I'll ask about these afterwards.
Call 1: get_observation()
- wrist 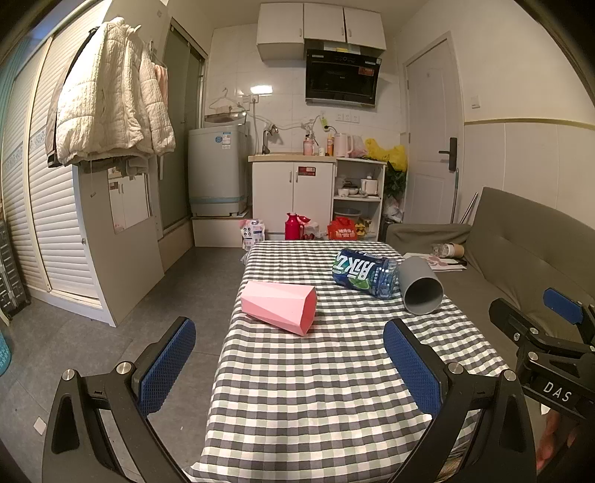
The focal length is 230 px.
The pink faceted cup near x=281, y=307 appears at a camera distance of 28.9 cm.
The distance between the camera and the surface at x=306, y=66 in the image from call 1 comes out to 166.4 cm.
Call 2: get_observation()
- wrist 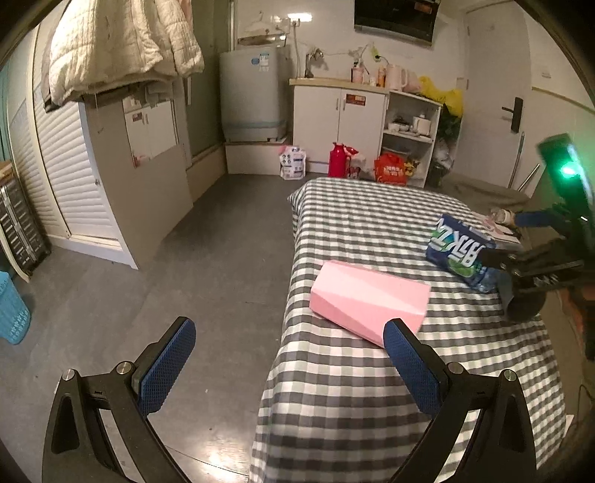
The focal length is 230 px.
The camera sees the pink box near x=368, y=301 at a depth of 16.8 cm.
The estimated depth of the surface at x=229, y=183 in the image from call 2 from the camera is 171.4 cm.
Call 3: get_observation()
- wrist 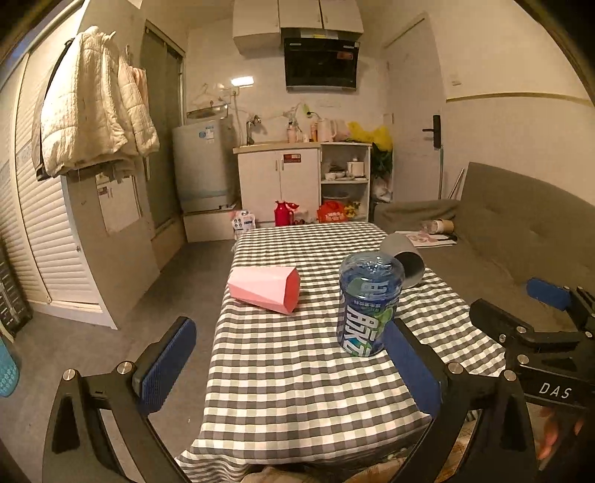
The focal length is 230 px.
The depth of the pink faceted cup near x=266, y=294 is 31.1 cm.
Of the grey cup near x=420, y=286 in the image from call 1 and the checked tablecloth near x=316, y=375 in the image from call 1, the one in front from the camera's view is the checked tablecloth.
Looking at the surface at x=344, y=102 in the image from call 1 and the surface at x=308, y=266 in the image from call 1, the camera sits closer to the surface at x=308, y=266 in the image from call 1.
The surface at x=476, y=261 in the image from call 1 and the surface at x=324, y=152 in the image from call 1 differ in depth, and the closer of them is the surface at x=476, y=261 in the image from call 1.
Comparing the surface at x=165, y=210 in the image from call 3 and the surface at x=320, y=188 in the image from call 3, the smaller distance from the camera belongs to the surface at x=165, y=210 in the image from call 3.
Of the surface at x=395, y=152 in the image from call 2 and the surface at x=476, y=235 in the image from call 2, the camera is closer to the surface at x=476, y=235 in the image from call 2.
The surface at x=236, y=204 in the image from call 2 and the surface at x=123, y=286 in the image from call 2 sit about 86.8 cm from each other.
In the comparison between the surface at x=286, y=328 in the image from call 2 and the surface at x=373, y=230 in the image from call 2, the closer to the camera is the surface at x=286, y=328 in the image from call 2.
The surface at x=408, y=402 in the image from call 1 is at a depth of 18.7 cm.
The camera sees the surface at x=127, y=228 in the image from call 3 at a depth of 113.4 cm.
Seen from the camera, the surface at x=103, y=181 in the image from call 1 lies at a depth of 80.5 cm.
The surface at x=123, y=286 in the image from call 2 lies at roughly 88.5 cm from the camera.
